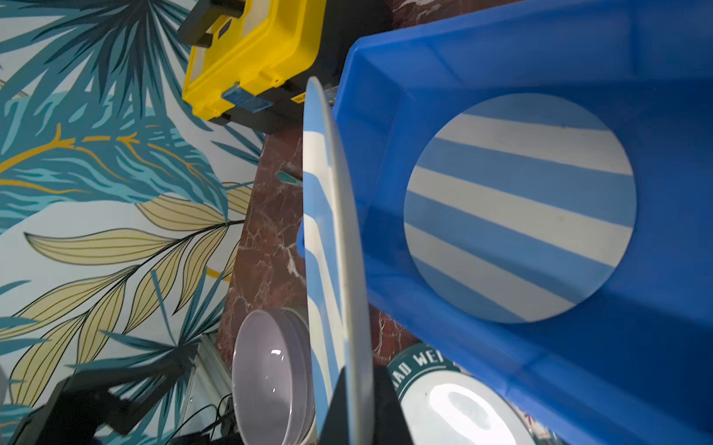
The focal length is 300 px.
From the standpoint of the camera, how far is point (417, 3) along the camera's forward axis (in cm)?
41.0

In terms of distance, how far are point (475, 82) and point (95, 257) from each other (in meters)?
0.72

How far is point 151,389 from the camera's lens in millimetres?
271

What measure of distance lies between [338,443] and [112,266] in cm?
72.7

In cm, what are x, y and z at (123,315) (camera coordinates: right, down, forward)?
(-48.5, 18.2, 64.0)

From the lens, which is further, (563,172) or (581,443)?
(563,172)

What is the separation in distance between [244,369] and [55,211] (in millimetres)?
447

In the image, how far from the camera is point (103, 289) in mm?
607

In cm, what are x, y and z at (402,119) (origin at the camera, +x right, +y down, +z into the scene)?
(6.1, -12.9, 39.1)

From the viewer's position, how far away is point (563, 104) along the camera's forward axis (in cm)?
25.1

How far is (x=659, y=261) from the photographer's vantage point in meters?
0.21

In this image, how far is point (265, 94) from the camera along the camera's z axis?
420mm

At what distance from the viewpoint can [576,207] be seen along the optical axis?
0.24 meters

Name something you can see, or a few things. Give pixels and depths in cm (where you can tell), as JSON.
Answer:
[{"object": "striped plate", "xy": [322, 226]}, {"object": "blue bin", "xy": [679, 43], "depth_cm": 17.9}]

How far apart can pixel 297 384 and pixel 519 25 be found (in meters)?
0.37

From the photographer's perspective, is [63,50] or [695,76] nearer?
[695,76]

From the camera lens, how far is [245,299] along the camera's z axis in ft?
2.08

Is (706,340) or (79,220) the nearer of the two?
(706,340)
